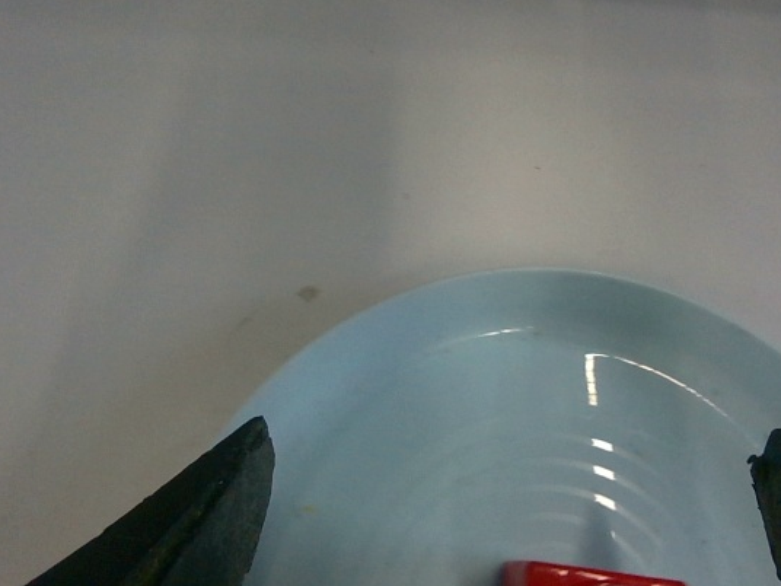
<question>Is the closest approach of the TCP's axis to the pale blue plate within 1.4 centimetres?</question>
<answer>no</answer>
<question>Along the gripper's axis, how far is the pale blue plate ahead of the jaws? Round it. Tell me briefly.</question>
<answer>Roughly 5 centimetres.</answer>
